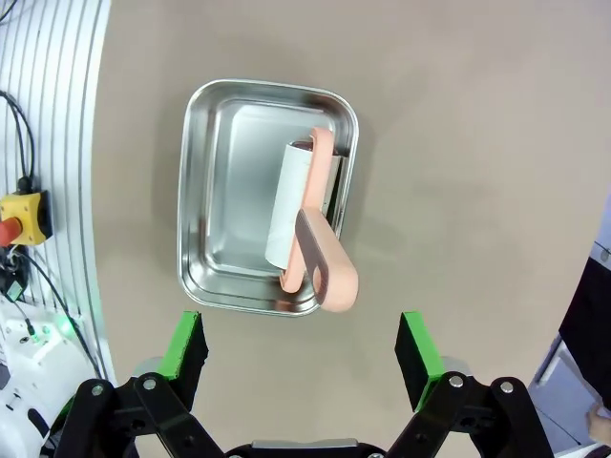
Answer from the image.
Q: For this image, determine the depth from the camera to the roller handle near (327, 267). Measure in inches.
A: ~6.2in
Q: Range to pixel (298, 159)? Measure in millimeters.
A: ~257mm
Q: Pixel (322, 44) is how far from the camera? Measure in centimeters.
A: ~26.9cm
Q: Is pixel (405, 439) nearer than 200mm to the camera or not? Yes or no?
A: Yes
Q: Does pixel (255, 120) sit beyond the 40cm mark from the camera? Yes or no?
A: No
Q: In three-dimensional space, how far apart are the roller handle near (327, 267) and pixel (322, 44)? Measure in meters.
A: ~0.213m
